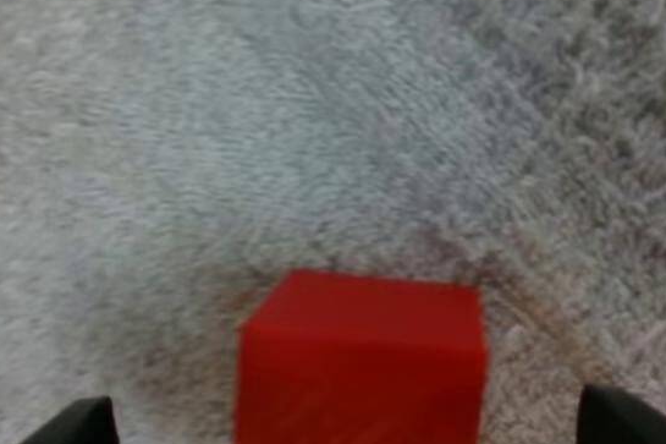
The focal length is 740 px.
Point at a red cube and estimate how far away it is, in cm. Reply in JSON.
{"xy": [363, 370], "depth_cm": 11.8}
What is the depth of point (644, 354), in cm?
14.9
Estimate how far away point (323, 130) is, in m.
0.150
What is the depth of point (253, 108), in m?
0.151
